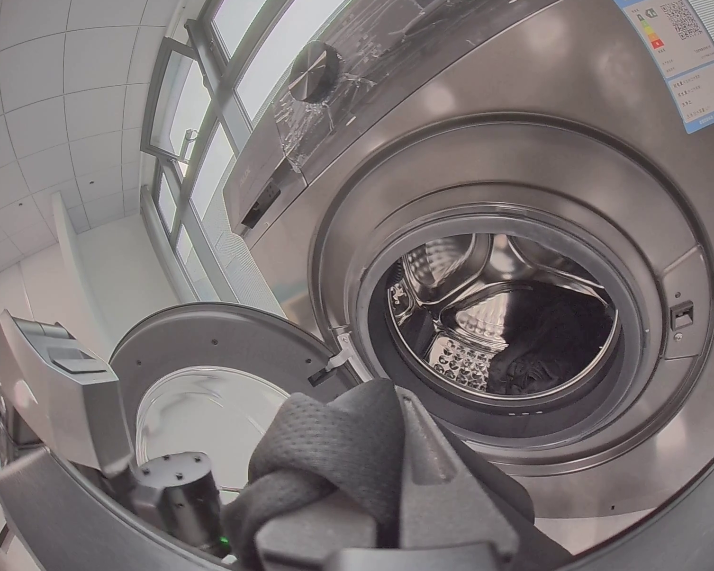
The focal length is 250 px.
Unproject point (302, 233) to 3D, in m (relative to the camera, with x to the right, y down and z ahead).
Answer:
(-0.066, -0.062, 0.292)

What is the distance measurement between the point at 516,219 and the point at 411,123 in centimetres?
10.8

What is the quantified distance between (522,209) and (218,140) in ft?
7.02

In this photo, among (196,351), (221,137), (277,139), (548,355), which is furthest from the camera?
(221,137)

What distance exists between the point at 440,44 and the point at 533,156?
0.10m

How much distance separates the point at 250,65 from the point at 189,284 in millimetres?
3081

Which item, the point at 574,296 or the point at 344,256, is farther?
the point at 574,296

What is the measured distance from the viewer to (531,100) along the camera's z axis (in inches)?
4.17

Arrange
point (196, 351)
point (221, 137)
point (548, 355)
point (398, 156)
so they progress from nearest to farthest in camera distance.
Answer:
1. point (398, 156)
2. point (196, 351)
3. point (548, 355)
4. point (221, 137)

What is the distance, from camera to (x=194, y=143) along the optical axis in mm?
1777

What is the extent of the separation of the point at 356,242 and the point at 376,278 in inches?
1.76

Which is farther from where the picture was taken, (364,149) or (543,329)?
(543,329)

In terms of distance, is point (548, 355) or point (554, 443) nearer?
point (554, 443)

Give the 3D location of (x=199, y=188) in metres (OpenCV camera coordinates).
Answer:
(-1.591, -0.927, 2.131)

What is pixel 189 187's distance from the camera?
2212mm

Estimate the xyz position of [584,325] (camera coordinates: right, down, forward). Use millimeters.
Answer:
(431, 90, 356)

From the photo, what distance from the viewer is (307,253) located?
11.95 inches

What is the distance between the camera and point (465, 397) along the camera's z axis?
1.159 feet

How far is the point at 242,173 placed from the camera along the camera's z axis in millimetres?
316

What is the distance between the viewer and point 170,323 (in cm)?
29.0

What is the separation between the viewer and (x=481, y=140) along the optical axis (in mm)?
146

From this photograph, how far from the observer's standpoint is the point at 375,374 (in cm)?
35.9

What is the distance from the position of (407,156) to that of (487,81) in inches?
3.43
